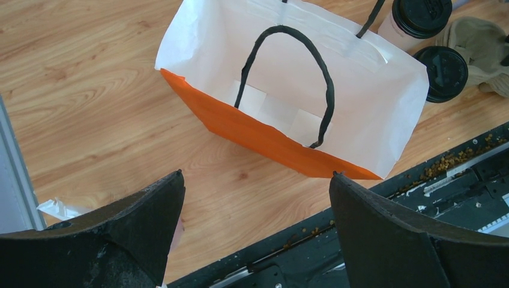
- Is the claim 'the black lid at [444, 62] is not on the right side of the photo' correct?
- No.
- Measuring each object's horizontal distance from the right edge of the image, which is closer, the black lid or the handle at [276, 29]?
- The black lid.
